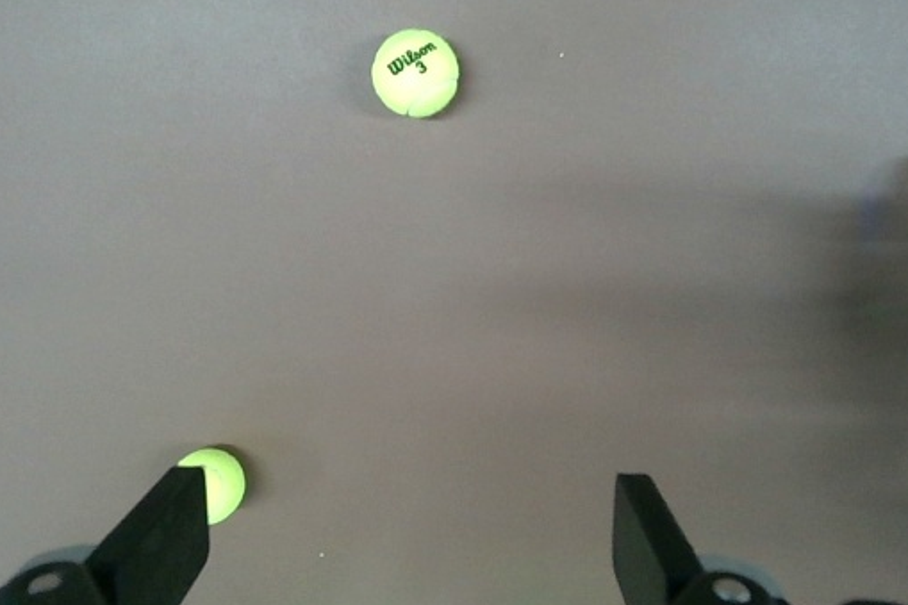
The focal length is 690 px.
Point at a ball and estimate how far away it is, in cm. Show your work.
Location: (416, 72)
Opposite edges: (396, 113), (435, 34)
Size in pixels = √((435 − 396)² + (113 − 34)²) = 88 px
True size ≈ 6.7 cm
Distance from the camera = focal length × true size / size in pixels = 690 × 6.7 / 88 = 52.5 cm
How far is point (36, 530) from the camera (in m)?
0.686
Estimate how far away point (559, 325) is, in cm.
63.4
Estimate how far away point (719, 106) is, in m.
0.591
